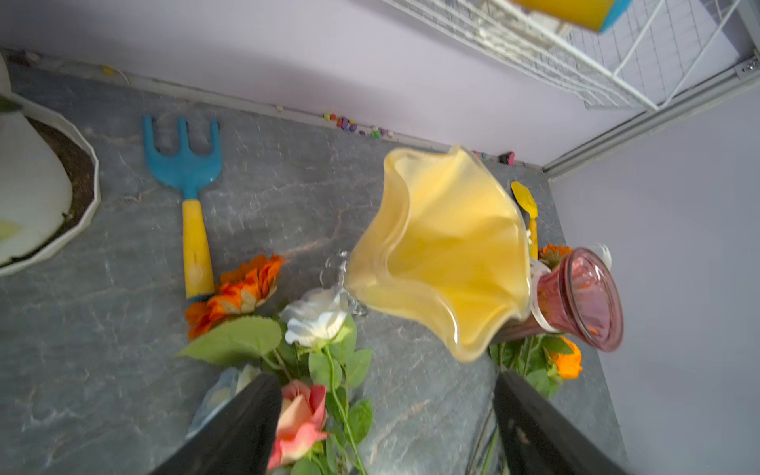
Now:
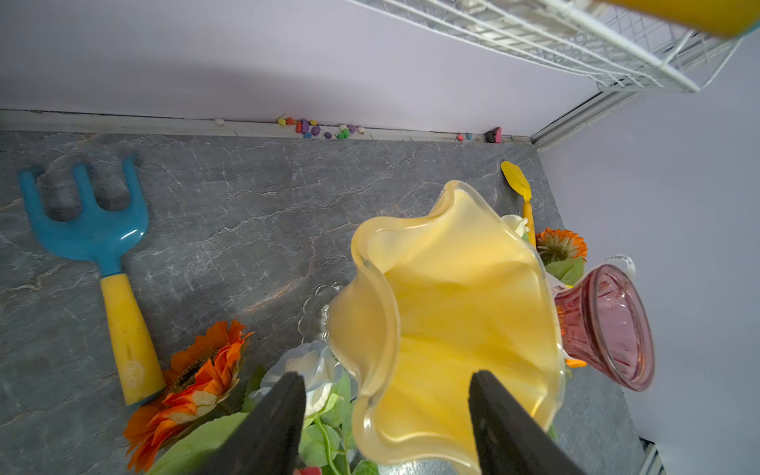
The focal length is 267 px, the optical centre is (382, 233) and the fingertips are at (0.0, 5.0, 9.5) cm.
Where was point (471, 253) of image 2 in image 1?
[468, 205]
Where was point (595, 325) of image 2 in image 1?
[569, 293]
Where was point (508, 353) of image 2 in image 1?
[490, 284]
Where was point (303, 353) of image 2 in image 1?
[322, 291]
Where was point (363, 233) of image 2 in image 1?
[392, 156]
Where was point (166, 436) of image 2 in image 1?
[217, 317]
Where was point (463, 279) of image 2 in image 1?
[461, 232]
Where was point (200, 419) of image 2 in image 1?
[242, 314]
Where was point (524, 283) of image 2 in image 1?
[507, 233]
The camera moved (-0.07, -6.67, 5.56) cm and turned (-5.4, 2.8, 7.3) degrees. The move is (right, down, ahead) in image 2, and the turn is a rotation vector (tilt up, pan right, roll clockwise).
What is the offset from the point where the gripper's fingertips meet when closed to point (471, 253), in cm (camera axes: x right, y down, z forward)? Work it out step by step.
Same point in image 1: (468, 205)
Lens distortion: small
With the camera's turn undone = (468, 205) rotated by (5.4, -2.8, -7.3) degrees = (449, 170)
Shift in y = 170 - 253 = -83 px
Pixels from centre = 170 - 233 = -63 px
Depth = (focal length × move down - pixels from centre × move ahead) / shift = (267 × (-6.67) - (-63) × 5.56) / (-83) = (-1780.89 - (-350.28)) / (-83) = -1430.61 / (-83) = 17.2 cm
Right of the camera = (x - centre x) × depth / focal length = (471 - 382) × 17.2 / 267 = 5.7 cm
Down from the camera = (y - centre y) × depth / focal length = (253 - 233) × 17.2 / 267 = 1.3 cm
Offset = (right, down, depth) - fingertips = (5.7, 1.3, 17.2) - (0.0, 5.0, 9.5) = (5.7, -3.7, 7.7) cm
Between the fingers? no
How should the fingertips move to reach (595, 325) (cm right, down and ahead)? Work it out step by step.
Same point in image 1: (569, 293)
Lens distortion: small
With the camera's turn undone = (569, 293) rotated by (5.4, -2.8, -7.3) degrees = (552, 243)
Shift in y = 243 - 325 = -82 px
Pixels from centre = 243 - 233 = 10 px
Depth = (focal length × move down - pixels from centre × move ahead) / shift = (267 × (-6.67) - 10 × 5.56) / (-82) = (-1780.89 - 55.6) / (-82) = -1836.49 / (-82) = 22.4 cm
Right of the camera ≈ 17.8 cm
Down from the camera ≈ 7.2 cm
Offset = (right, down, depth) - fingertips = (17.8, 7.2, 22.4) - (0.0, 5.0, 9.5) = (17.8, 2.2, 12.9) cm
Between the fingers? no
